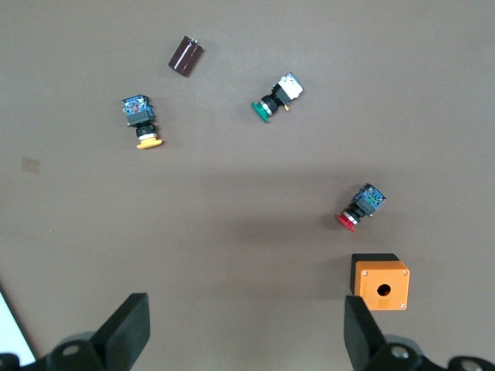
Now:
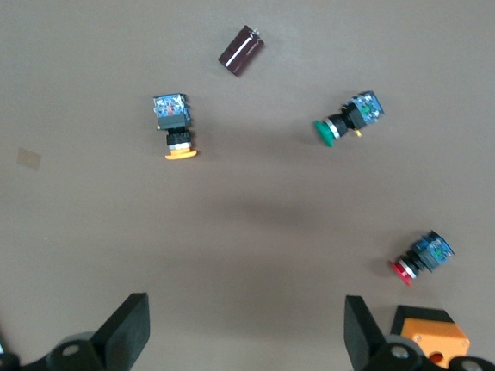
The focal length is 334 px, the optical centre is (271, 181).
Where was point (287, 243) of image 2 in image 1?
[248, 209]
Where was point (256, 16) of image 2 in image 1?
[194, 28]
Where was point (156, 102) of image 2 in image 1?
[124, 104]
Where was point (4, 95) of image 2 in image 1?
[8, 116]
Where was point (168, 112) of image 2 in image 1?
[134, 110]
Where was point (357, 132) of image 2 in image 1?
[285, 107]
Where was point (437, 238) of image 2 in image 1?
[370, 187]
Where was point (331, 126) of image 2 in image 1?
[263, 105]
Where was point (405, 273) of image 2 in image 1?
[349, 221]
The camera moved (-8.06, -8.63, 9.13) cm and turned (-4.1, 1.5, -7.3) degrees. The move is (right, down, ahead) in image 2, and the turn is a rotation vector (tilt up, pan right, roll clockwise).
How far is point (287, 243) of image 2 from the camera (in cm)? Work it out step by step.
Match in image 1: (248, 209)
Lens distortion: small
With the camera's turn undone = (248, 209) rotated by (4.1, -1.5, 7.3) degrees = (237, 181)
Shift in y = 181 - 243 = -62 px
Pixels from centre = 181 - 181 = 0 px
Depth = (focal length · move down - pixels from centre · move ahead) / shift = (334 · (-8.63) - 0 · 9.13) / (-62) = (-2882.42 - 0) / (-62) = -2882.42 / (-62) = 46.5 cm
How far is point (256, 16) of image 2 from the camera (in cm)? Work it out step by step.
Match in image 1: (194, 28)
Lens distortion: small
With the camera's turn undone = (194, 28) rotated by (4.1, -1.5, 7.3) degrees = (204, -13)
Shift in x = 204 - 256 = -52 px
Pixels from centre = 204 - 271 = -67 px
Depth = (focal length · move right - pixels from centre · move ahead) / shift = (334 · (-8.06) - (-67) · 9.13) / (-52) = (-2692.04 - (-611.71)) / (-52) = -2080.33 / (-52) = 40.0 cm
